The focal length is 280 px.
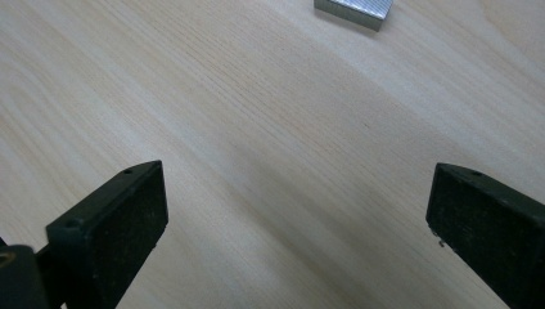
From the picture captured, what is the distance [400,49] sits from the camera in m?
0.129

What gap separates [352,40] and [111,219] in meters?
0.124

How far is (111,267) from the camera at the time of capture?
0.062 meters

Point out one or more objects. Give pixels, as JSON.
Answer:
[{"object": "small metal block", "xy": [354, 10]}]

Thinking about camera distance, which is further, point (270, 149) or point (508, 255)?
point (270, 149)

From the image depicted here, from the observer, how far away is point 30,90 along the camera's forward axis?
16.2cm

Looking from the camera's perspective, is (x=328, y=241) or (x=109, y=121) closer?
(x=328, y=241)

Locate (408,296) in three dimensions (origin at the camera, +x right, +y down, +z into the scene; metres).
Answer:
(0.059, 0.061, 0.120)

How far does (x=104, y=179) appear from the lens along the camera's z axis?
148 mm

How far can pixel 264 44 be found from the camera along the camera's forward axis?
0.140 metres

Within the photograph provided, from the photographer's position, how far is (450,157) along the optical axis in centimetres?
12.2

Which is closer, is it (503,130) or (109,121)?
(503,130)

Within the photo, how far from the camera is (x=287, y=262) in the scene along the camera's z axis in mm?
129

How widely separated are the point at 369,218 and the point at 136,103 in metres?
0.131

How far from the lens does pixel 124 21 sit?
0.508 feet

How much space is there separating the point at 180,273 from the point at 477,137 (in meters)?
0.151

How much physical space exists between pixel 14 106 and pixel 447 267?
24.2cm

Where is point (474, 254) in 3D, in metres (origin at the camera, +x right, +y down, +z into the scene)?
(0.053, 0.026, 0.073)
